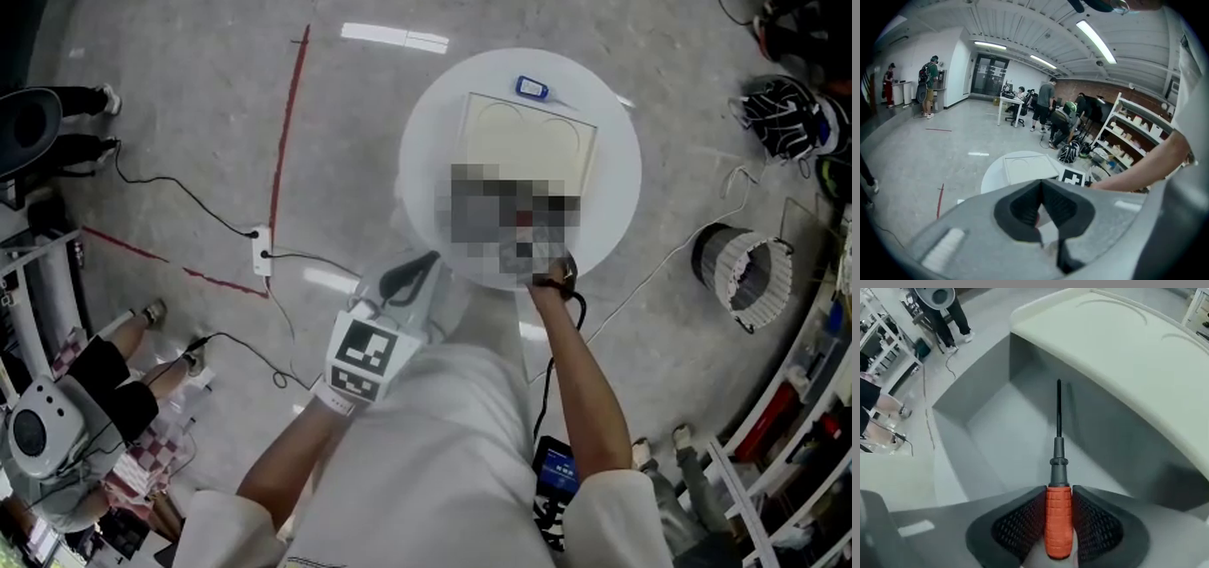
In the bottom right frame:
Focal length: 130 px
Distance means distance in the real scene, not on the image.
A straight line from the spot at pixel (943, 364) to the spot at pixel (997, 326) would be 0.93 m long.
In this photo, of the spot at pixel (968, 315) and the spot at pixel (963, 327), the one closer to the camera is the spot at pixel (963, 327).
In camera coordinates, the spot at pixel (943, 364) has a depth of 1.65 m.
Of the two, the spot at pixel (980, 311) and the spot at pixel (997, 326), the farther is the spot at pixel (980, 311).
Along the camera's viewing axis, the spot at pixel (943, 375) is 1.54 m out.
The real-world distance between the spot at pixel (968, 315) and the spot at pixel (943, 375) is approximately 1.70 m.
